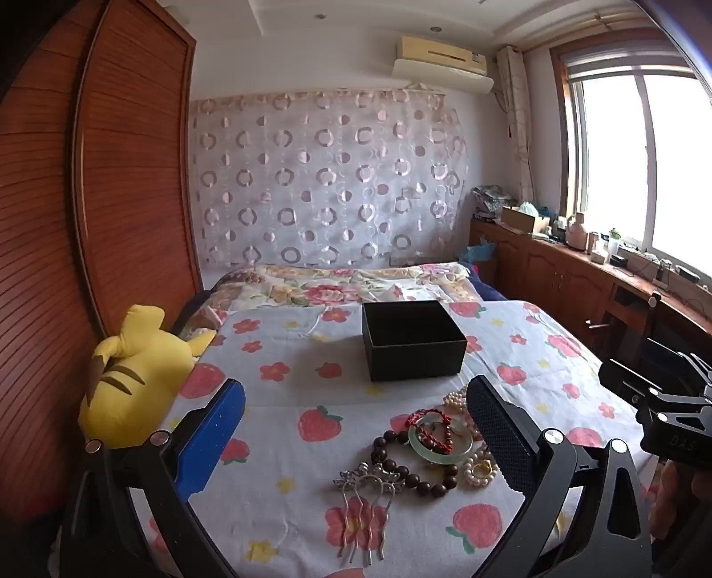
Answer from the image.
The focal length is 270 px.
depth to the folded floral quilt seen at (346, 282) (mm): 1426
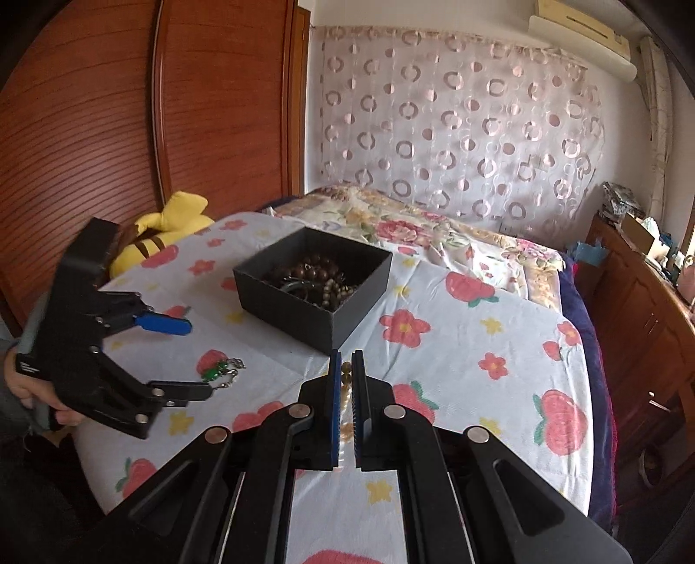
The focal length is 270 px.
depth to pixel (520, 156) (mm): 1433
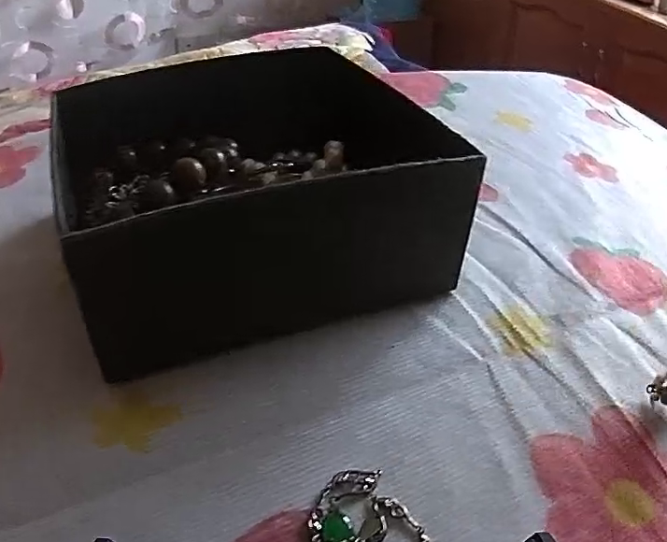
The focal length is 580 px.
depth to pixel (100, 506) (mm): 135
